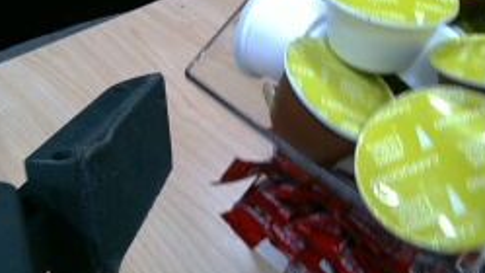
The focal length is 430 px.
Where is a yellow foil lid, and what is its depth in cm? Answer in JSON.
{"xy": [437, 195], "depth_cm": 12.1}
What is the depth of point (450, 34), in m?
0.178
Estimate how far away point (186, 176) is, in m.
0.371
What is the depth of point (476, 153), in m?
0.125
